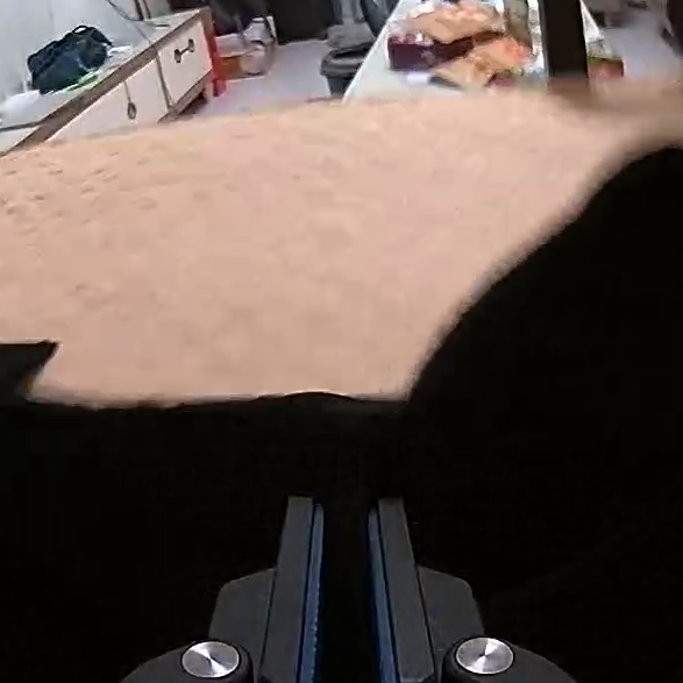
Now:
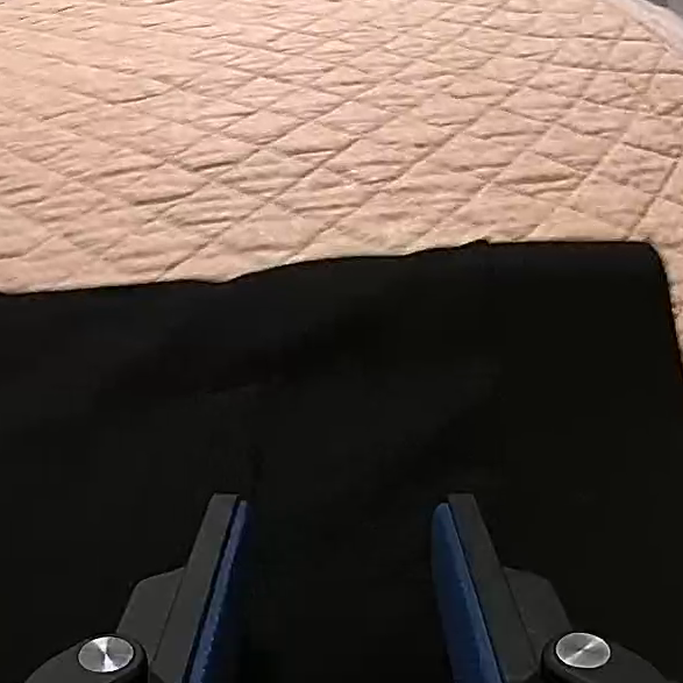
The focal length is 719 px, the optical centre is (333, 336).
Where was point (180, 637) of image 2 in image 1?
on the gripper
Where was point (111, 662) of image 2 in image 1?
on the gripper
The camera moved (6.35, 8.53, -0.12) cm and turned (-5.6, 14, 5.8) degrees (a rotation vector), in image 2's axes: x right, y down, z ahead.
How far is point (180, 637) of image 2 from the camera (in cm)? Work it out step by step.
Same point in image 1: it moves with the camera, so can't triangulate
Estimated depth ≈ 8.3 cm
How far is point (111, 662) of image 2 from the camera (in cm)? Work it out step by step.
Same point in image 1: it moves with the camera, so can't triangulate
Estimated depth ≈ 7.5 cm
